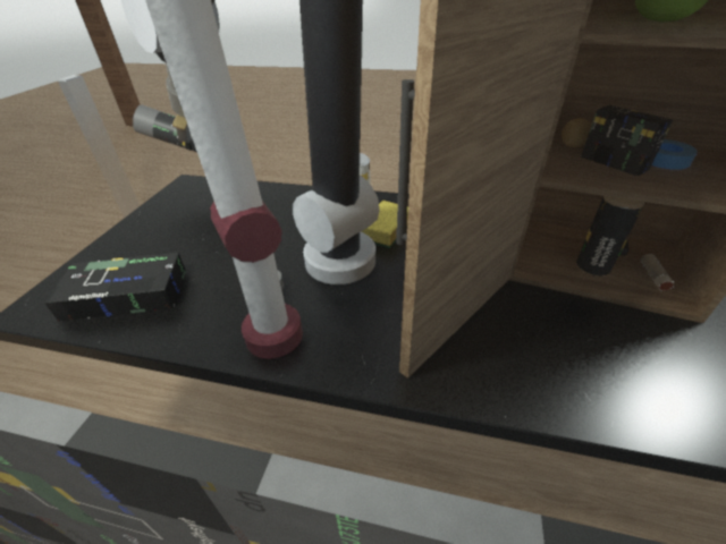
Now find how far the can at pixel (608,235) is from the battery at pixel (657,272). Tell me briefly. Estimated: 11.3 centimeters.
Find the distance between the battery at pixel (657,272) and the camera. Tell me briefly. About 61.2 centimeters.
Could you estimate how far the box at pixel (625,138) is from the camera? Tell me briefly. Estimated at 52.6 centimeters.
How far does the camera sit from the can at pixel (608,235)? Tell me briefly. Its depth is about 58.5 centimeters.
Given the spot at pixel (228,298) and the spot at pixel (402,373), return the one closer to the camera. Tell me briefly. That's the spot at pixel (402,373).
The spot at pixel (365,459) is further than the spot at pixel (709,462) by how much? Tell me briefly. The gap is 68.2 centimeters.
